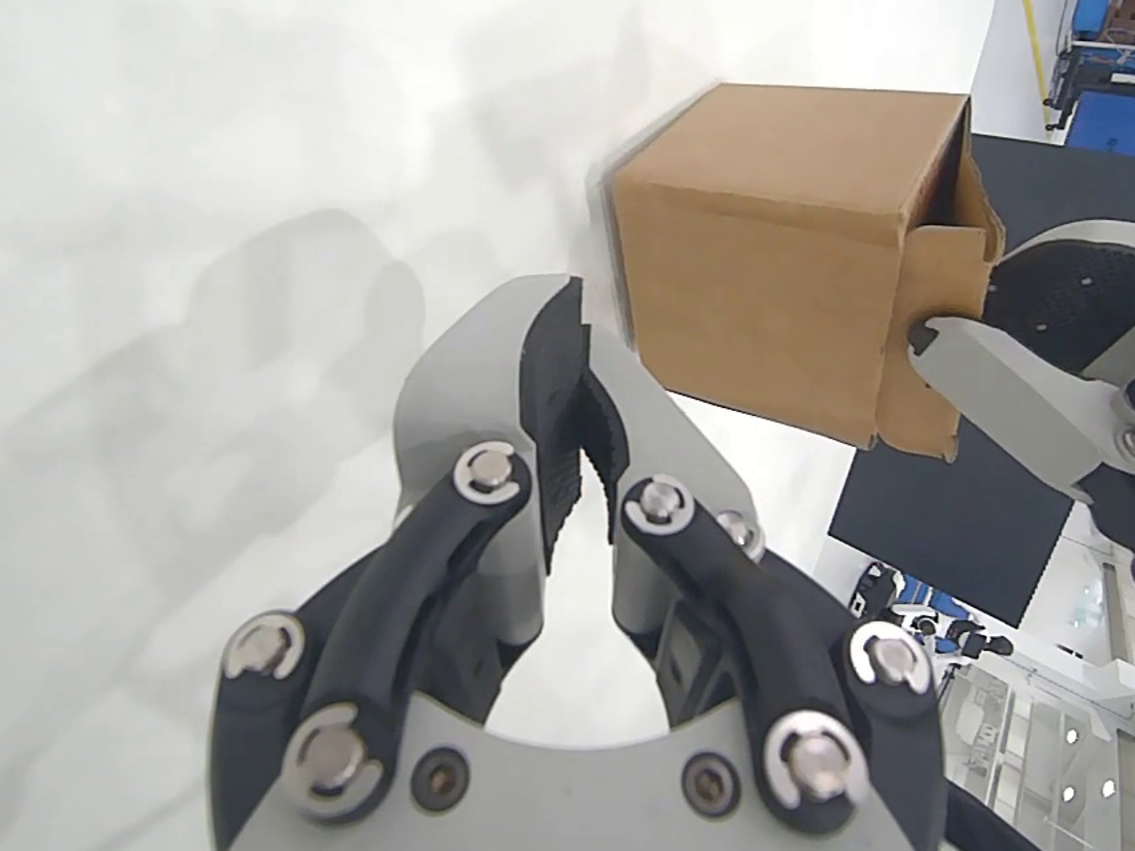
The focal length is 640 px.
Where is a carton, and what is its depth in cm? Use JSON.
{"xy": [770, 267], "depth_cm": 17.4}
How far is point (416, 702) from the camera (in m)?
0.06
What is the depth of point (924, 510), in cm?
107.1
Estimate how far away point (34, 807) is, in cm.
11.6
